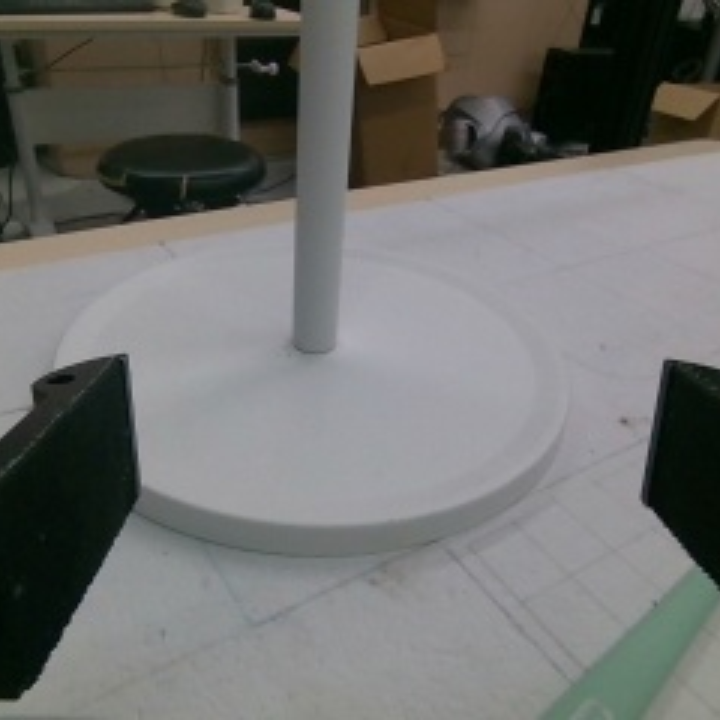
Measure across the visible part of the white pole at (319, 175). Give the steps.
Real size: about 1.7 cm
Edges: (297, 175), (345, 177)
Size in pixels = sqrt((345 - 297)^2 + (177 - 175)^2) = 48 px
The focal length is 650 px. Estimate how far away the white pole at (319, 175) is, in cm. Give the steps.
Depth = focal length * real size / size in pixels = 650 * 1.7 / 48 = 23.0 cm
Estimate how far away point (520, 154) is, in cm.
247.8
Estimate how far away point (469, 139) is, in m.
2.523
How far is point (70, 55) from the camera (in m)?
1.961
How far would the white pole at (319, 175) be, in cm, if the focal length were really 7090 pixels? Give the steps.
Depth = focal length * real size / size in pixels = 7090 * 1.7 / 48 = 251.1 cm
